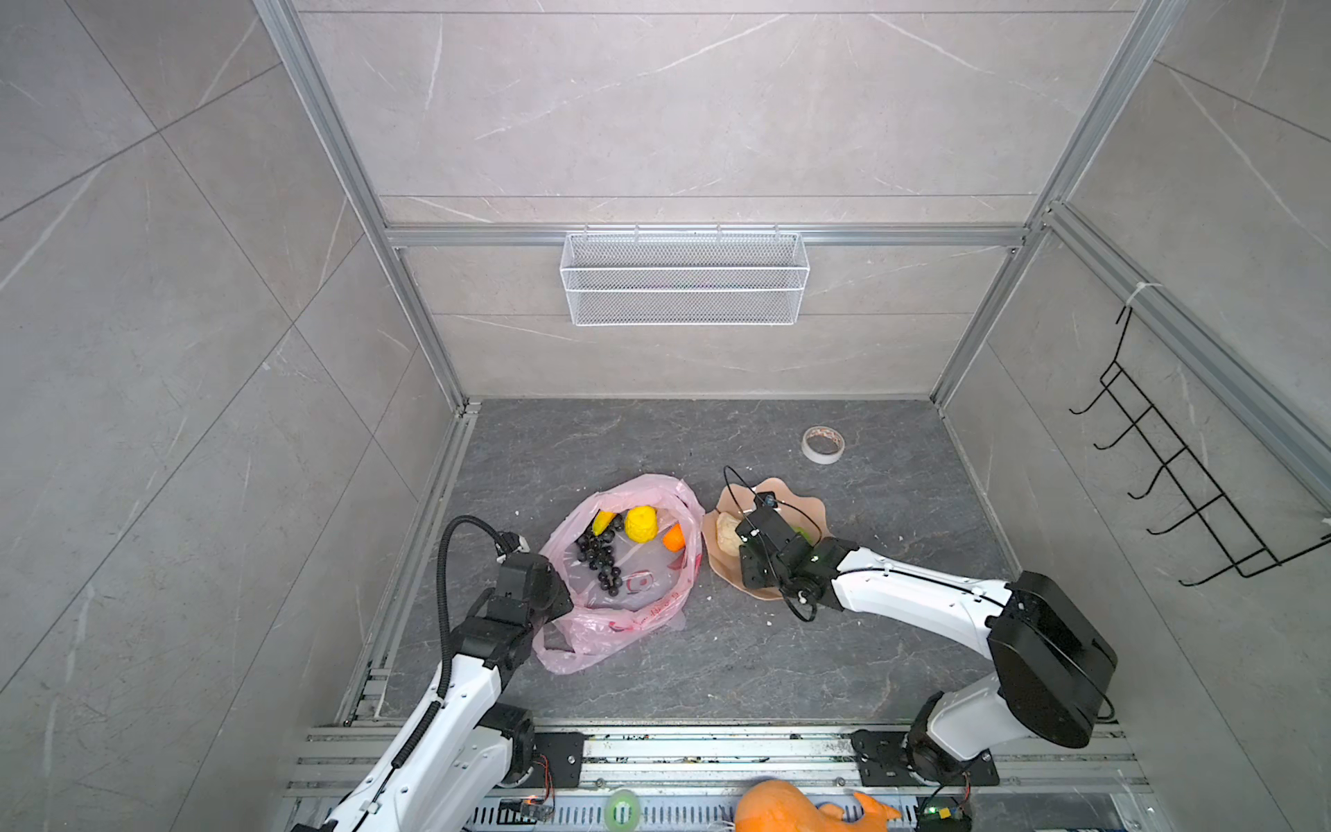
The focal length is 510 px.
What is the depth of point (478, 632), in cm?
59.0
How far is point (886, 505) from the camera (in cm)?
104.2
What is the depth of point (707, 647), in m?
0.862
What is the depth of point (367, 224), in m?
0.892
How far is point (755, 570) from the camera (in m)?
0.791
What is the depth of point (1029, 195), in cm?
89.4
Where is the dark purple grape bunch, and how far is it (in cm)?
(597, 550), 93.7 cm
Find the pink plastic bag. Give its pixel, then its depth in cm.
(657, 584), 93.0 cm
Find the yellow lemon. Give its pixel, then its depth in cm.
(641, 523), 95.0 cm
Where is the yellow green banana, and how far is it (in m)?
(602, 520), 0.905 m
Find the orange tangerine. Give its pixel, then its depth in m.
(674, 539), 0.938 m
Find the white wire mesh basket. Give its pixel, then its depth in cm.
(606, 288), 89.4 cm
